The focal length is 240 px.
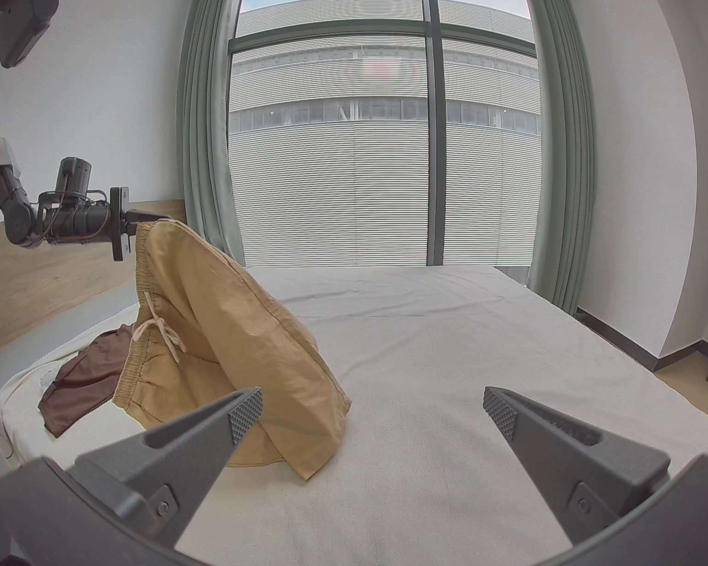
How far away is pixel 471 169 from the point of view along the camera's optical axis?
128.5 centimetres

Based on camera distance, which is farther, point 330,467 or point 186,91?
point 186,91

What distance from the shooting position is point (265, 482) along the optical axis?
30.0cm

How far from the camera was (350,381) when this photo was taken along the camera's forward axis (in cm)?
52.3

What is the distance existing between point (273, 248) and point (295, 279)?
0.44 m

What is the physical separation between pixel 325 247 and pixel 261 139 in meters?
0.84

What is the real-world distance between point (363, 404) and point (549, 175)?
1.65 meters

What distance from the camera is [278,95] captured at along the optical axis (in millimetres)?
1276

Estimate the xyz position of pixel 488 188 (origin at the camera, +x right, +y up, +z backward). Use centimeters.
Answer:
(84.8, 59.4, -130.7)

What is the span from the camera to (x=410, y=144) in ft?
4.45

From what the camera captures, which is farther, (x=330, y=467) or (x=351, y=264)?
(x=351, y=264)

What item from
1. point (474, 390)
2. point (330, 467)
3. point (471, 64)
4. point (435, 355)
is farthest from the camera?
point (471, 64)

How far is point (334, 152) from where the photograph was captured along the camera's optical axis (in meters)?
1.39

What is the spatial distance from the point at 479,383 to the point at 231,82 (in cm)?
212.5

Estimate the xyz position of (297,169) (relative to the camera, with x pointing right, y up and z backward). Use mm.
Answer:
(-371, 722, -1420)

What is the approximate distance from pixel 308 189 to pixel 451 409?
1428mm

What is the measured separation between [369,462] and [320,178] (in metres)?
1.48

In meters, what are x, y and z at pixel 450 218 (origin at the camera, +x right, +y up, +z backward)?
(0.600, 0.400, -1.392)

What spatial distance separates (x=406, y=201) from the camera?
1468 mm

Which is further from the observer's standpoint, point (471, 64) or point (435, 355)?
point (471, 64)

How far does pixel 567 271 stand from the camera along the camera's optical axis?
4.158ft

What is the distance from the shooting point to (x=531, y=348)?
1.825 ft

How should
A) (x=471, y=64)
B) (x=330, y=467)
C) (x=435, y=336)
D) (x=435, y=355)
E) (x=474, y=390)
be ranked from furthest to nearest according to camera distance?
(x=471, y=64) > (x=435, y=336) > (x=435, y=355) > (x=474, y=390) > (x=330, y=467)
